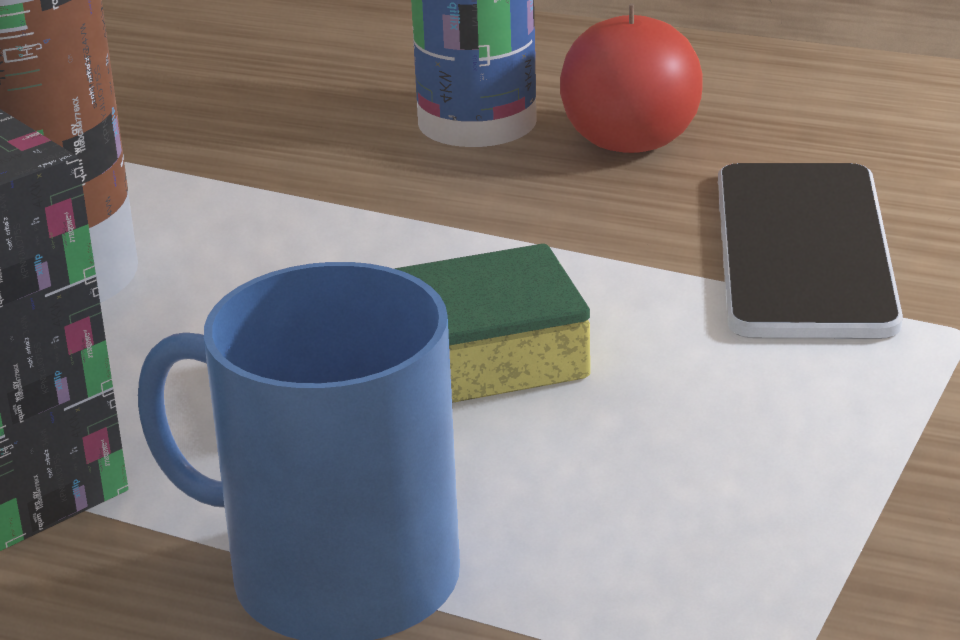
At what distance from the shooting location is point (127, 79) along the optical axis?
1.180m

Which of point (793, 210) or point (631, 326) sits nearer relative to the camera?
point (631, 326)

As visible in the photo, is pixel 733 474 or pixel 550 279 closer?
pixel 733 474

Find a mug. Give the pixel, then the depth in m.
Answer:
(325,454), 0.700 m

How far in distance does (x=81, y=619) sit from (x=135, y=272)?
0.857ft

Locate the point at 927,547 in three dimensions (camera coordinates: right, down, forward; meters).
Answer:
(0.171, 0.087, 0.781)

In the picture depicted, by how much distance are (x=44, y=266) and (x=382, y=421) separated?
0.152 m

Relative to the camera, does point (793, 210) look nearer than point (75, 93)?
No

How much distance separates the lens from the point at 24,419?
78.1cm

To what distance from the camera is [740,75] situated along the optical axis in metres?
1.156

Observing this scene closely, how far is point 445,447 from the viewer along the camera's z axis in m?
0.734

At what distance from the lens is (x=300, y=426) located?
0.695 m

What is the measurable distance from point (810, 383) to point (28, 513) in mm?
333

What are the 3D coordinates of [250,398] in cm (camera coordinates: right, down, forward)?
(-7.8, 2.7, 69.7)

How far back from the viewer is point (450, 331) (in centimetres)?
85.9

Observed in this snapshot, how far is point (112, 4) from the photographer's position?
1.279 meters

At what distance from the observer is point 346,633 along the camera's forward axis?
0.741 m

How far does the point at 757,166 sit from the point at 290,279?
35.9 centimetres
